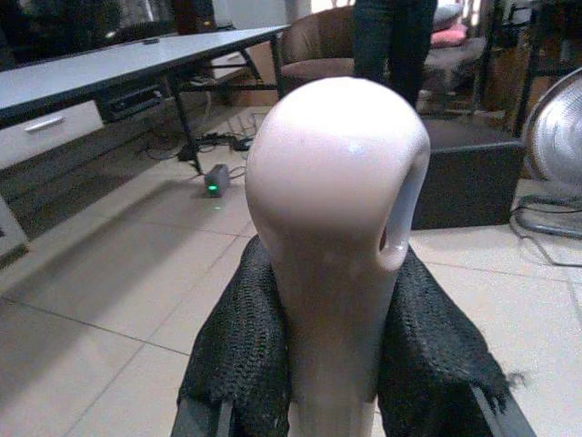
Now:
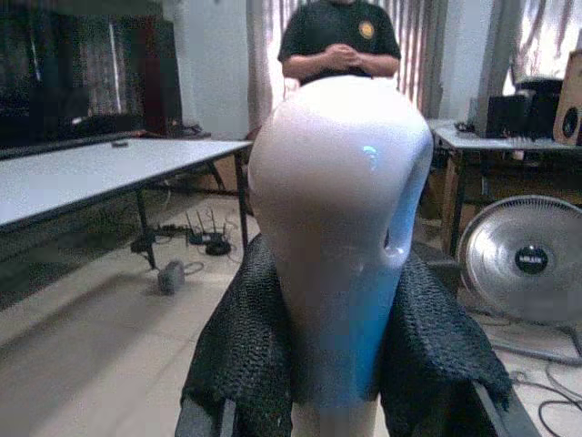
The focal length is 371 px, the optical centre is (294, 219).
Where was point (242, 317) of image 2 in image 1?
on the gripper
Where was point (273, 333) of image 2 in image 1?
on the gripper
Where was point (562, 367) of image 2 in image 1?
out of view
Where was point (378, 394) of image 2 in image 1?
on the gripper
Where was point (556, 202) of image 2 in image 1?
out of view
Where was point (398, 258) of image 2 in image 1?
on the gripper
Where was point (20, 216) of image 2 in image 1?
[56, 97]
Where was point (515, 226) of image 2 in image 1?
out of view
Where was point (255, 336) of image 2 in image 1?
on the gripper
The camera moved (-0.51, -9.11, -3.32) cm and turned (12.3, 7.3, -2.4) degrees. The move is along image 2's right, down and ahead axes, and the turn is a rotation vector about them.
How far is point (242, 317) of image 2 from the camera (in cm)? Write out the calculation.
Same point in image 1: it moves with the camera, so can't triangulate
Depth by eye ≈ 6.2 cm
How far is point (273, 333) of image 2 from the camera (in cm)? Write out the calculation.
Same point in image 1: it moves with the camera, so can't triangulate
Depth by eye ≈ 6.1 cm
